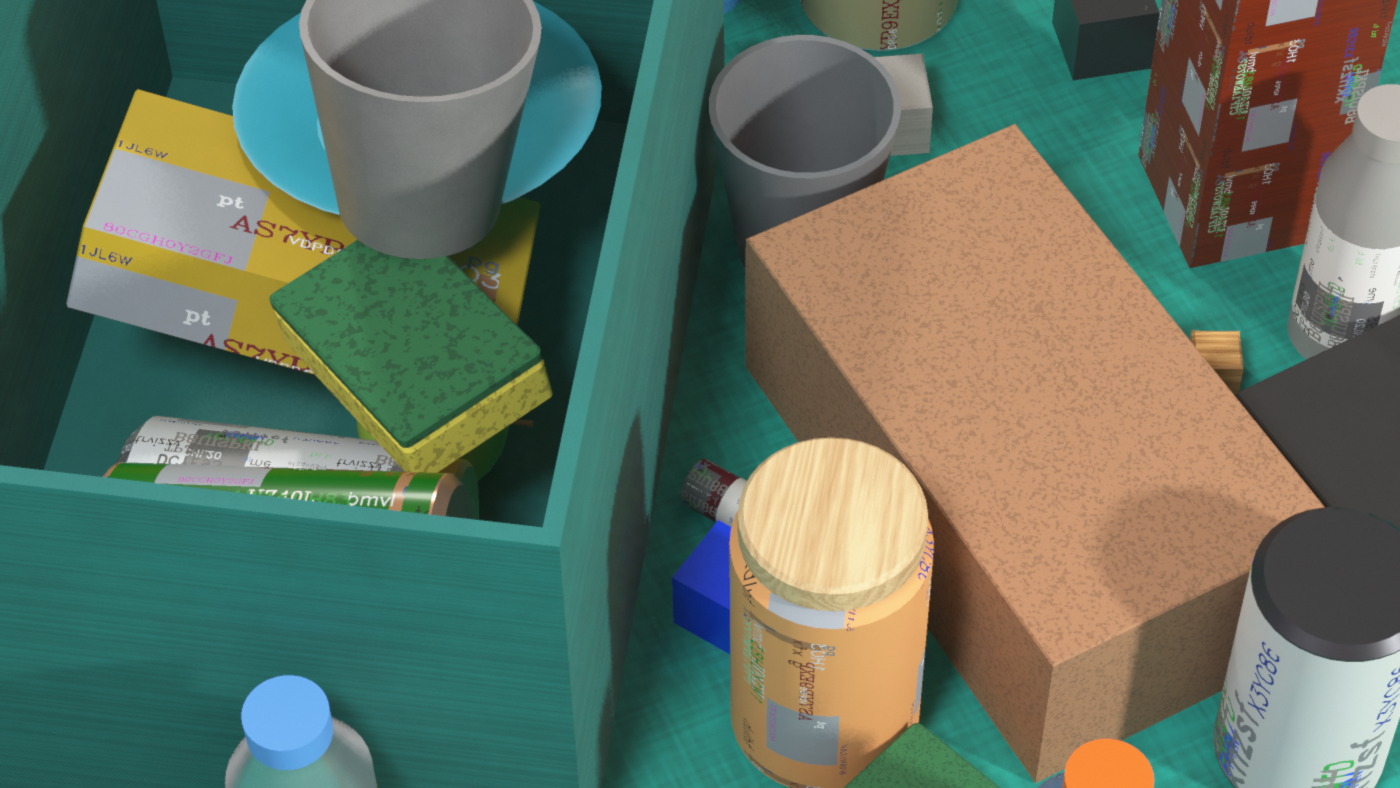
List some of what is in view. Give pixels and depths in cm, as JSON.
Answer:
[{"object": "can", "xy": [1315, 656], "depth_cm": 112.4}, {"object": "sponge", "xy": [412, 352], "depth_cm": 117.5}]

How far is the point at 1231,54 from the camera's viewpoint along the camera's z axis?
1270 mm

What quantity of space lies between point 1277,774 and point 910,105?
35.9 cm

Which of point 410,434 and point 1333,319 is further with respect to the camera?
point 1333,319

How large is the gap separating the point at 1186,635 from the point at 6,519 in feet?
1.44

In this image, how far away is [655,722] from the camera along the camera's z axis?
124.6cm

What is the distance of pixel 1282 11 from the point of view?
1257 millimetres

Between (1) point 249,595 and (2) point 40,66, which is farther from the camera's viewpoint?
(2) point 40,66

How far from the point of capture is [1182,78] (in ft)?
4.37

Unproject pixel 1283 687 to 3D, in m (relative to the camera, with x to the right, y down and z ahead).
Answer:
(0.211, 0.106, 1.149)

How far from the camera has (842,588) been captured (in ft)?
3.65

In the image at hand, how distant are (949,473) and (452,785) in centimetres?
22.2

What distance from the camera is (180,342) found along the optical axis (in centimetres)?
135.7

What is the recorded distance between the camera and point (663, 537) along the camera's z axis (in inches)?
51.11

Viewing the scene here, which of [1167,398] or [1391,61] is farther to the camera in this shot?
[1391,61]

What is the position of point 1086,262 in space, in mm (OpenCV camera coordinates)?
(155, -53, 1271)

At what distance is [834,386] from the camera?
125.4 centimetres

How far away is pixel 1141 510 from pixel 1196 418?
5.0 centimetres
